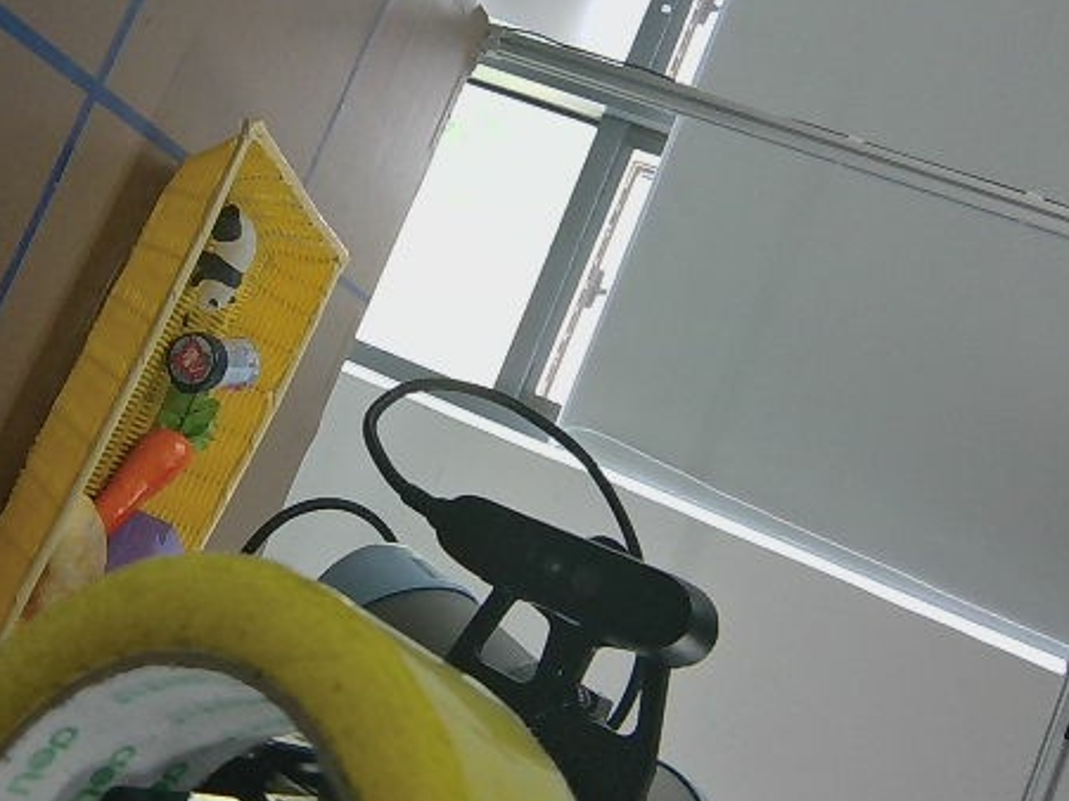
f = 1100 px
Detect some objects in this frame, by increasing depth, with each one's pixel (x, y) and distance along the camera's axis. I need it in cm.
beige toy potato: [79, 555], 77.3 cm
panda toy: [228, 254], 86.0 cm
small jar: [197, 361], 89.2 cm
orange toy carrot: [159, 456], 89.4 cm

